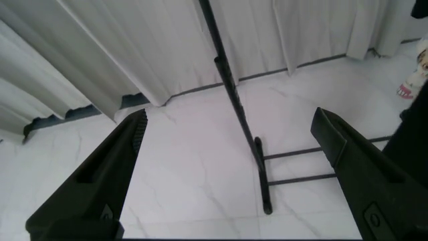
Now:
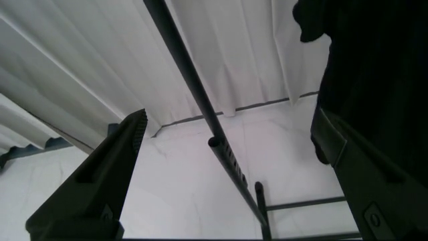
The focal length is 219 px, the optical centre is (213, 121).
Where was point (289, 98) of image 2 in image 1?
[287, 68]
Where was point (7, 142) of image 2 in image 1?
[31, 112]
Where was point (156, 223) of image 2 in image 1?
[168, 175]
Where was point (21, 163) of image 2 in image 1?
[43, 134]
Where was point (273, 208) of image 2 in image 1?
[269, 157]
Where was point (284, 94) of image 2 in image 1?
[283, 64]
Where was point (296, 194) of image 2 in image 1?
[291, 146]
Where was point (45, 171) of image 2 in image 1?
[66, 138]
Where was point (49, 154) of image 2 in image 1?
[69, 124]
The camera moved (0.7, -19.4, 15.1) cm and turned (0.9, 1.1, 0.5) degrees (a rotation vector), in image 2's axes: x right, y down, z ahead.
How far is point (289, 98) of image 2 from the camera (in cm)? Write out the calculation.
In image 1: (287, 68)
Lens distortion: small
Without the rotation = (287, 68) rotated by (-0.9, -1.1, -0.5) degrees = (282, 71)
Shift in y = 71 − 98 = -27 px
Pixels from centre = 71 − 121 = -50 px
Depth = (focal length × move down − pixels from centre × move ahead) ÷ shift = (219 × (-19.4) − (-50) × 15.1) ÷ (-27) = (-4248.6 − (-755)) ÷ (-27) = -3493.6 ÷ (-27) = 129.4 cm
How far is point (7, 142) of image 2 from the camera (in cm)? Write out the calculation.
In image 1: (31, 112)
Lens distortion: too large to triangulate
Depth ≈ 172.5 cm
